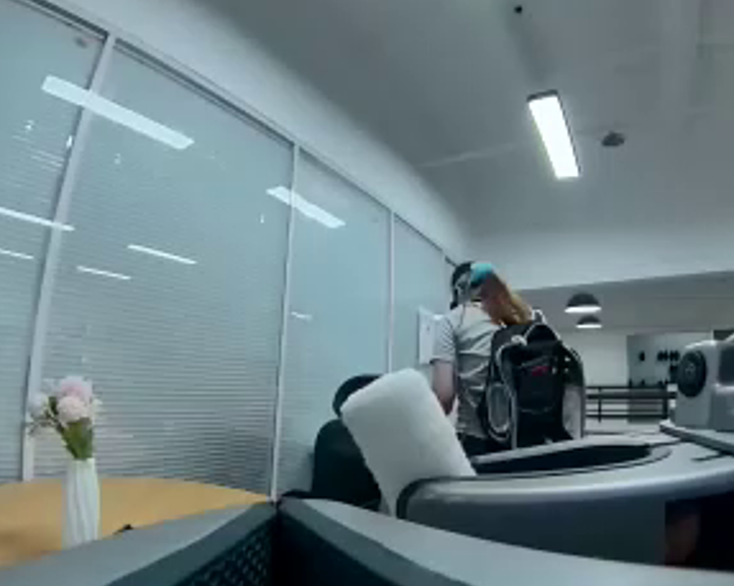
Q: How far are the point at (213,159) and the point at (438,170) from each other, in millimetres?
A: 2906 millimetres
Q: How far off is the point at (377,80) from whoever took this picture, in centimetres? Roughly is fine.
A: 306 centimetres
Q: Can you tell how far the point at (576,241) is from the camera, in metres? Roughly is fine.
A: 4.63 metres
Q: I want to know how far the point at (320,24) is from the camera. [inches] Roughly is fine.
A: 100 inches
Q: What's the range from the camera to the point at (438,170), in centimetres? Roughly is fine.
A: 406 centimetres
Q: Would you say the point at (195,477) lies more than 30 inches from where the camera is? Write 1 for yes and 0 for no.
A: 1
